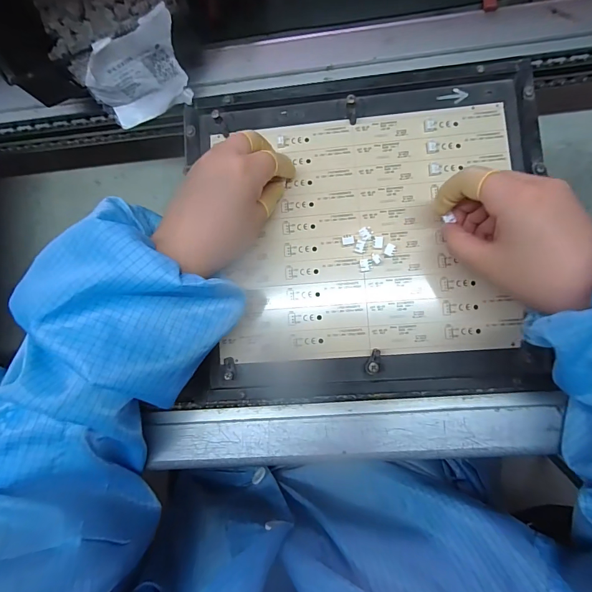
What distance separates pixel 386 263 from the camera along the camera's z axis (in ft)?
1.034

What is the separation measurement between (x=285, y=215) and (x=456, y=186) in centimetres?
14.2

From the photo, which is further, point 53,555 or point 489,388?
point 489,388

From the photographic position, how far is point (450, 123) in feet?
1.052

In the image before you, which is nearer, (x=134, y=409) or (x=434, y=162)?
(x=134, y=409)

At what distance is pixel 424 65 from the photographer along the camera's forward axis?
0.317 meters

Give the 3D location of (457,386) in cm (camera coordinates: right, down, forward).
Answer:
(13.3, 7.5, 30.1)

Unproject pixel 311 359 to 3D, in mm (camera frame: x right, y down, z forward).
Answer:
(14, 56, 317)

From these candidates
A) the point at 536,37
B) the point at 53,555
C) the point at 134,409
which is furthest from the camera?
the point at 536,37

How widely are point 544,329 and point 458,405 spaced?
113 millimetres

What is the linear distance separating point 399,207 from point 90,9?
0.348 m

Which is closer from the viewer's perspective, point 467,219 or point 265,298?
point 467,219

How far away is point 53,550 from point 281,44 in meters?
0.423

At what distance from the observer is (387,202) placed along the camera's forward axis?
1.049 ft

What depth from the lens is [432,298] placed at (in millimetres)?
309

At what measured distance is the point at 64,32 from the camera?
1.138 ft

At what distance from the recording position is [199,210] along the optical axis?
25.4 centimetres

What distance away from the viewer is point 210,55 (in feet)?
1.103

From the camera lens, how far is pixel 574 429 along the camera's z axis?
273mm

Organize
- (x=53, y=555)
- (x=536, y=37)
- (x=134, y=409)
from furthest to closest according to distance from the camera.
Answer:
(x=536, y=37), (x=134, y=409), (x=53, y=555)

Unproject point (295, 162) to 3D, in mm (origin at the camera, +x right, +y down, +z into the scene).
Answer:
(0, -120, 330)

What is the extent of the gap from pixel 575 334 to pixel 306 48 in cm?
31.7

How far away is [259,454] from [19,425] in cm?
16.8
